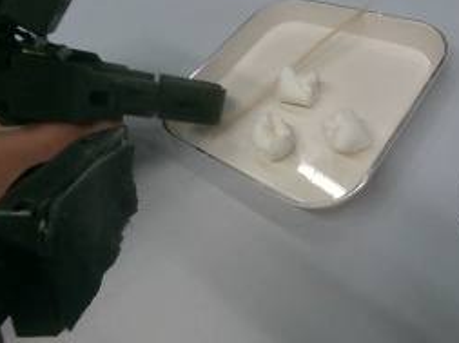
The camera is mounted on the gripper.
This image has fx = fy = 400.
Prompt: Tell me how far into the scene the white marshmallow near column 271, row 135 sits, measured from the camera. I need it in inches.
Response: roughly 9.3 inches

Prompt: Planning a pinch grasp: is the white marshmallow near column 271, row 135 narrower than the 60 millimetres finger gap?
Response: yes

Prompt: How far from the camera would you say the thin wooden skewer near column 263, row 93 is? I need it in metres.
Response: roughly 0.279 metres

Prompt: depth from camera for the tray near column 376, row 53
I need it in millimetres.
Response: roughly 272 millimetres

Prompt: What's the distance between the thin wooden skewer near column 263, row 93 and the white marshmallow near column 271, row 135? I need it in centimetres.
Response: roughly 5.2 centimetres

